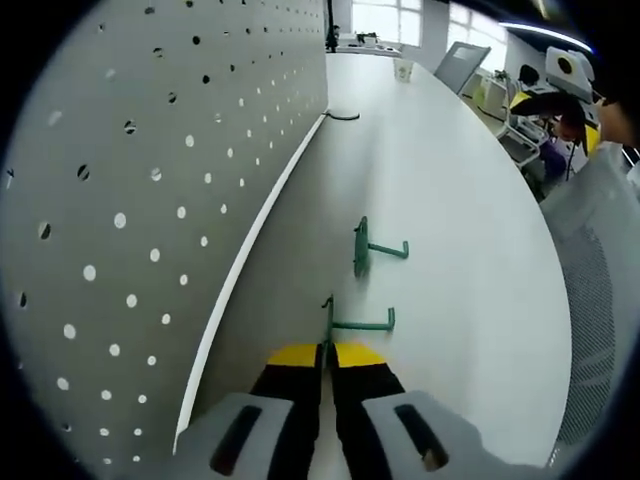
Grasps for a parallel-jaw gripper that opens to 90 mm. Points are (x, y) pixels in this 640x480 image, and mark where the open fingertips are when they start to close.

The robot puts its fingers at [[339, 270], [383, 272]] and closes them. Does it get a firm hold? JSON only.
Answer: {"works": false, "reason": "slips"}

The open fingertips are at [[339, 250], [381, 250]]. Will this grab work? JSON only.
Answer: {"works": true}

